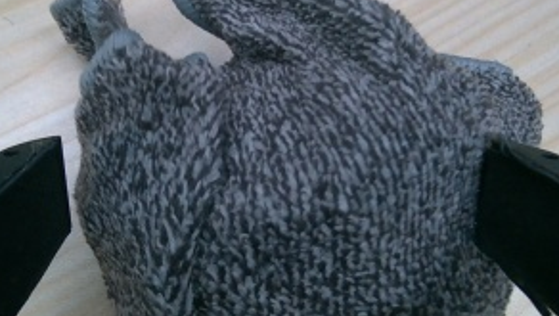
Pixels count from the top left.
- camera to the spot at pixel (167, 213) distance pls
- About 6.8 cm from the camera.
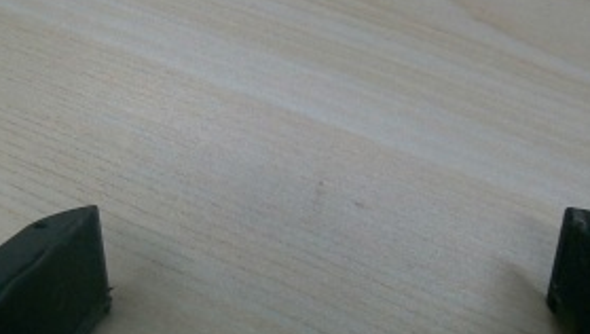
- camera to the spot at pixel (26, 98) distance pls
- About 12.3 cm from the camera.
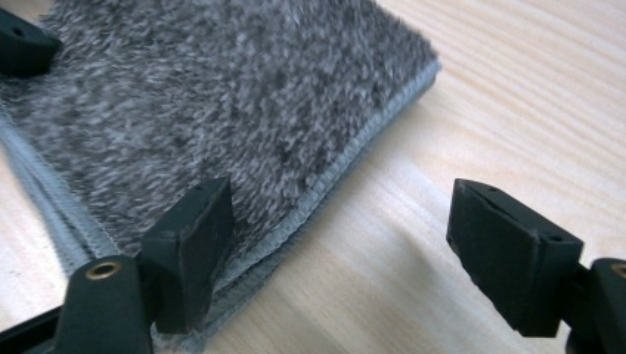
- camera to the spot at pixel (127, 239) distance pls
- About 8.7 cm from the camera.
